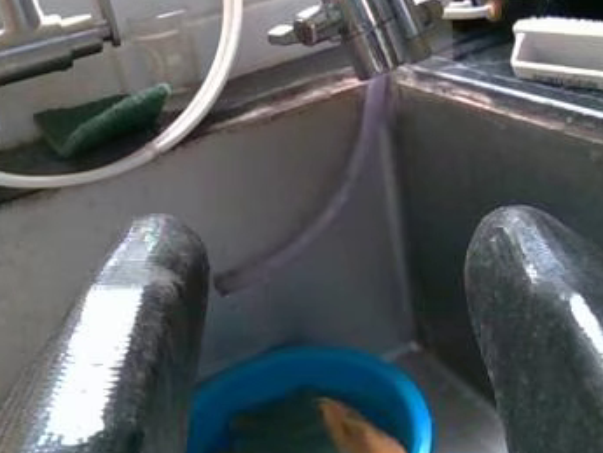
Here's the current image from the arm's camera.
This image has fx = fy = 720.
Can you tell if the surface at <355, 93> is closer to the camera than the surface at <133, 264>? (Y/N)
Answer:
N.
How far is the surface at <476, 14> from where the picture was taken (inches)?
Answer:
It's 16.3 inches away.
Please report the distance between the lens and the surface at <462, 60>. In inches, please.
Answer:
Looks like 15.7 inches.
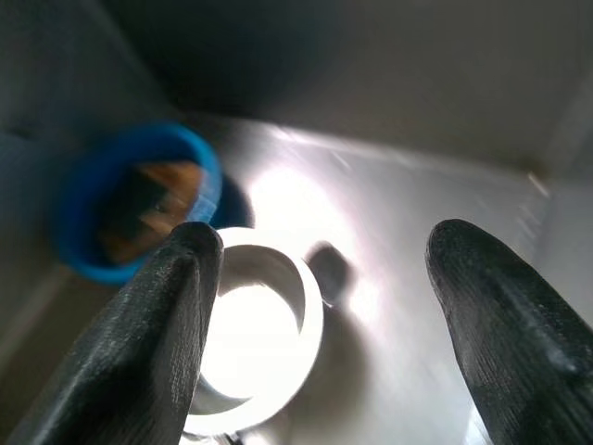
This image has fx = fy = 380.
Can you tell if the surface at <428, 163> is closer to the camera than the surface at <517, 146>? (Y/N)
Answer:
N.
How far is the surface at <87, 39> from where the picture was taken (inches)?
Answer:
It's 13.1 inches away.
Please report the distance between the lens and the surface at <387, 218>. In inches, please.
Answer:
Looks like 11.7 inches.
